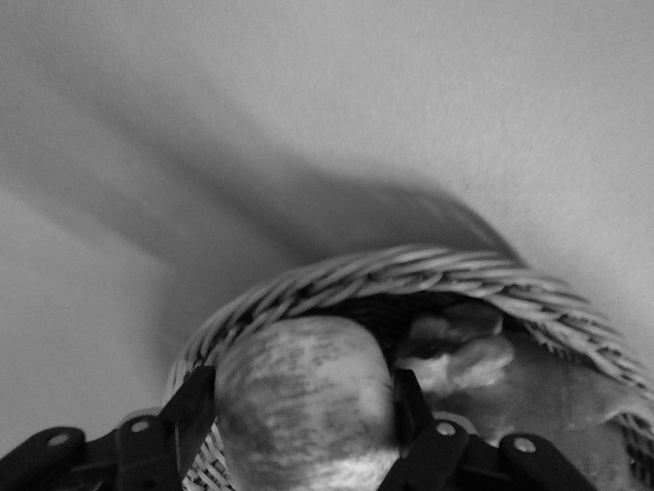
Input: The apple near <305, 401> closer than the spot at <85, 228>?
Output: yes
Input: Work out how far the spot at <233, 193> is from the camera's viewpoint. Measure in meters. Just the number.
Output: 0.209
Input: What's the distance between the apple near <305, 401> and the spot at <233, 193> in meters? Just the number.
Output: 0.121
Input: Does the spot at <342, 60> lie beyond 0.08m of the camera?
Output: yes
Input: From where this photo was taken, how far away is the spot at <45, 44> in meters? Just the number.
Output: 0.179
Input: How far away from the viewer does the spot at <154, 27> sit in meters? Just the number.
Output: 0.176
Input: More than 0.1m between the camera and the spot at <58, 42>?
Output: yes
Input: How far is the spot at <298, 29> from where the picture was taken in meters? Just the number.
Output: 0.176
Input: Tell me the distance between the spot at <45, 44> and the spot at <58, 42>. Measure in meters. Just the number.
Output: 0.006
